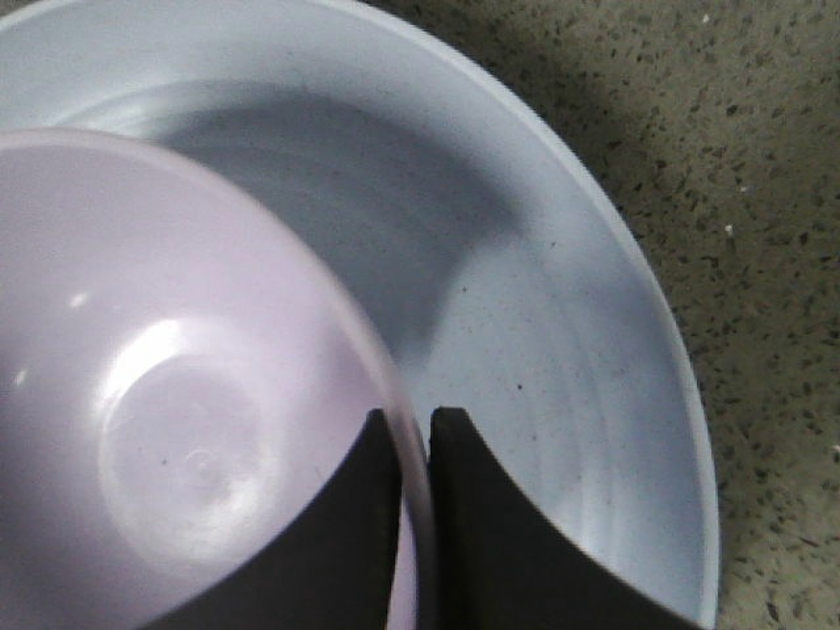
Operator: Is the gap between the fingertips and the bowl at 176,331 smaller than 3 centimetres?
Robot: nope
